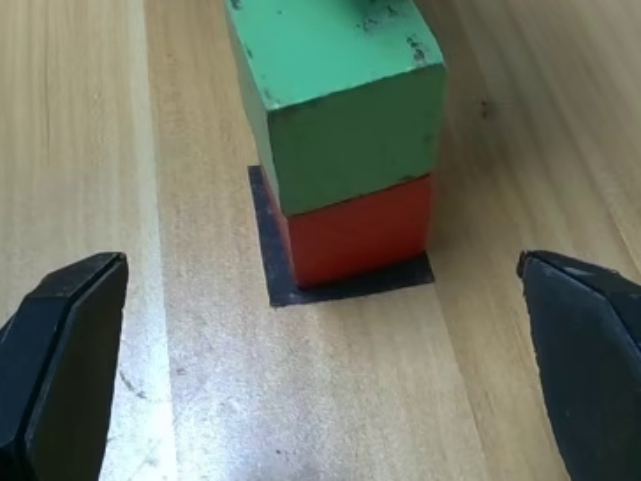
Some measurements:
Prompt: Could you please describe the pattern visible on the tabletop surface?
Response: Wood grain

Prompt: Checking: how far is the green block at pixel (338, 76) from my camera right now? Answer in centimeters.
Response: 14.7

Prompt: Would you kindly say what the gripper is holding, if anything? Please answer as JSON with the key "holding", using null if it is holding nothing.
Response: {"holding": null}

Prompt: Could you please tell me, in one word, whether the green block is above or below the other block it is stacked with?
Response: Above

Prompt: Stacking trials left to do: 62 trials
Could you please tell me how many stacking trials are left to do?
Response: 62 trials

